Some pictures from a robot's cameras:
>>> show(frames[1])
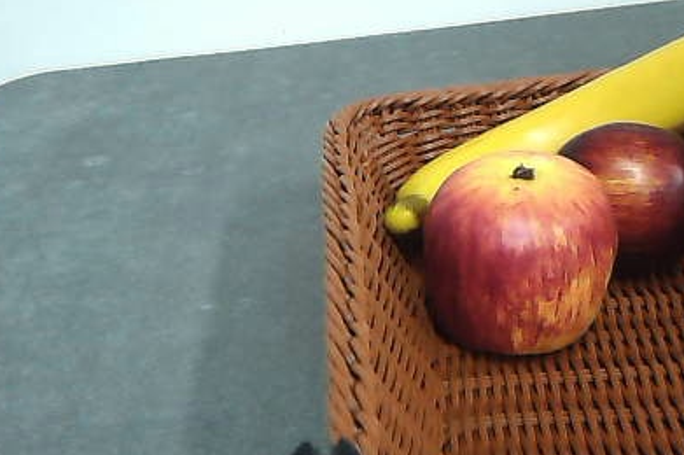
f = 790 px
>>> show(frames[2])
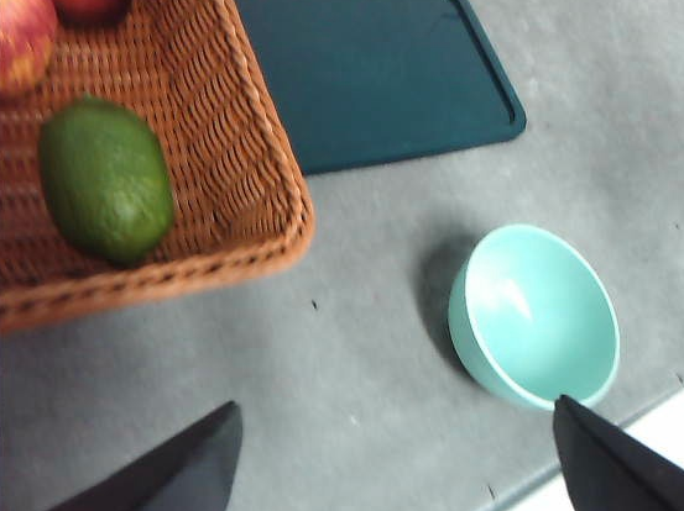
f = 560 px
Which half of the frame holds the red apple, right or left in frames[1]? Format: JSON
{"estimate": "right"}
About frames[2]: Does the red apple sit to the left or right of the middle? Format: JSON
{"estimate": "left"}
